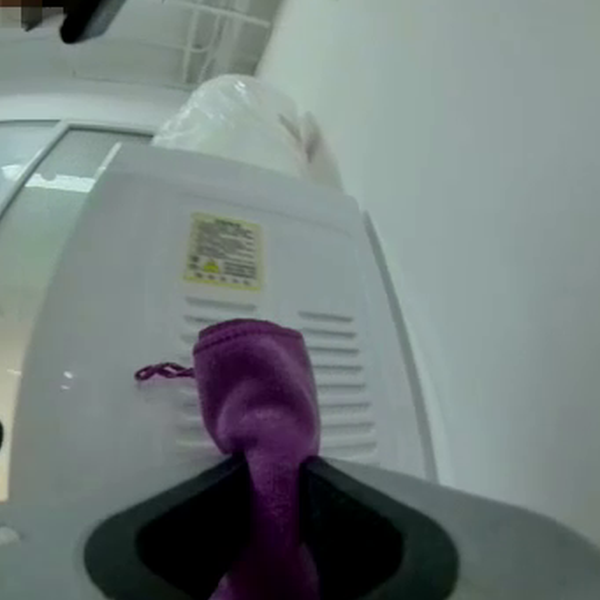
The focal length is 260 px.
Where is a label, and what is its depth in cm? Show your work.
Position in the image: (224, 252)
Edge pixels: (187, 246), (263, 259)
Size in the image = sqrt((263 - 187)^2 + (259 - 246)^2) = 77 px
Real size: about 5.8 cm
Distance = focal length * real size / size in the image = 260 * 5.8 / 77 = 19.6 cm
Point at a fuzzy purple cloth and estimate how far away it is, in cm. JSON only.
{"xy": [254, 384], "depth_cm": 10.5}
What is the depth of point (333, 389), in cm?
17.3
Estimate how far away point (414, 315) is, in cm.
22.3
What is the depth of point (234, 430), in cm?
10.1
